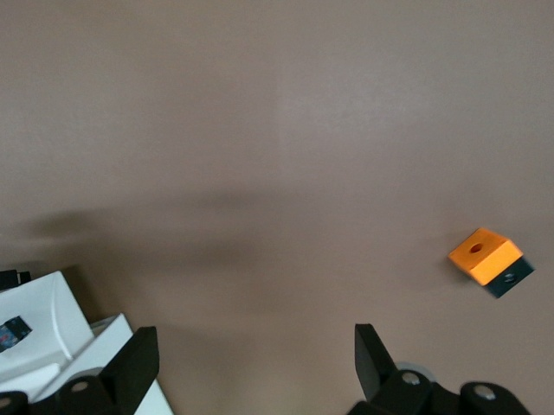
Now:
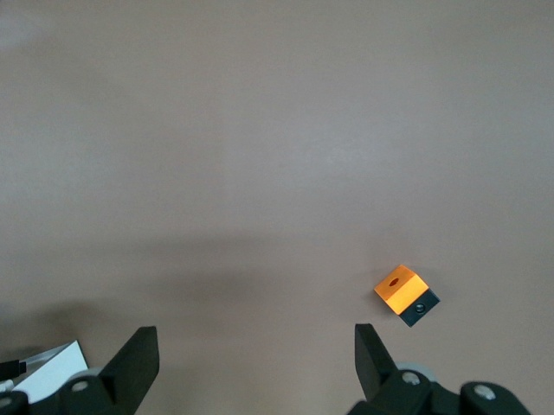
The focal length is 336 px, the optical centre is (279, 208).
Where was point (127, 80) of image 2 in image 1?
[159, 15]
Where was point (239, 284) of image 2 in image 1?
[296, 252]
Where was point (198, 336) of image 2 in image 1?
[251, 308]
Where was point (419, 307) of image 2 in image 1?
[508, 277]
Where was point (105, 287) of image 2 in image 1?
[148, 257]
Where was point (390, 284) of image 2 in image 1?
[471, 251]
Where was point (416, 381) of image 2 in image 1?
on the gripper
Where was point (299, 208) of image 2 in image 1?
[366, 165]
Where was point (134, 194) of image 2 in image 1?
[175, 154]
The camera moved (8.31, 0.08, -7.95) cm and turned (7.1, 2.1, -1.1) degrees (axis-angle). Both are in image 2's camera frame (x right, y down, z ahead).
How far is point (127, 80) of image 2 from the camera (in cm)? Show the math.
In image 1: (159, 15)
Lens distortion: small
With the camera's turn undone = (159, 15) rotated by (-7.1, -2.1, 1.1) degrees = (156, 63)
Parallax in x = 156 − 127 = 29 px
Pixels from centre = 156 − 279 = -123 px
Depth = (focal length × move right − pixels from centre × move ahead) / parallax = (336 × 8.31 − (-123) × (-7.95)) / 29 = (2792.16 − 977.85) / 29 = 1814.31 / 29 = 62.6 cm
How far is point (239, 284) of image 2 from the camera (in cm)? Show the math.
In image 1: (296, 252)
Lens distortion: small
With the camera's turn undone = (296, 252) rotated by (-7.1, -2.1, 1.1) degrees = (283, 295)
Parallax in x = 283 − 239 = 44 px
Pixels from centre = 283 − 279 = 4 px
Depth = (focal length × move right − pixels from centre × move ahead) / parallax = (336 × 8.31 − 4 × (-7.95)) / 44 = (2792.16 − (-31.8)) / 44 = 2823.96 / 44 = 64.2 cm
